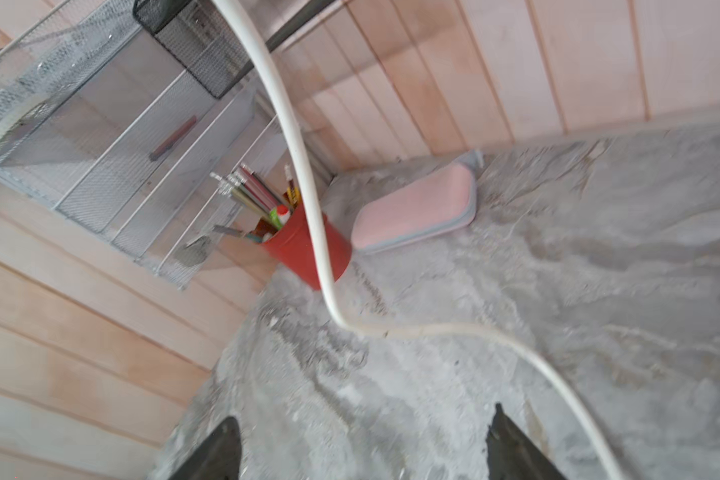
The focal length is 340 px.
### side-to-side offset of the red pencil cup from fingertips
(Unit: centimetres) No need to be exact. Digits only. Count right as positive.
-11

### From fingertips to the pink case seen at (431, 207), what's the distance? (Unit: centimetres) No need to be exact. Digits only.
33

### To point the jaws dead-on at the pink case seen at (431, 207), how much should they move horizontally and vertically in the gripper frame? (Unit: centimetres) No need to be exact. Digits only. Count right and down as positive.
(7, 6)

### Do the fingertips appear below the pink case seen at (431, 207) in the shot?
yes

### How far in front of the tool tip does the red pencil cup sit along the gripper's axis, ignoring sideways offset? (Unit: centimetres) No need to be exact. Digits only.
34

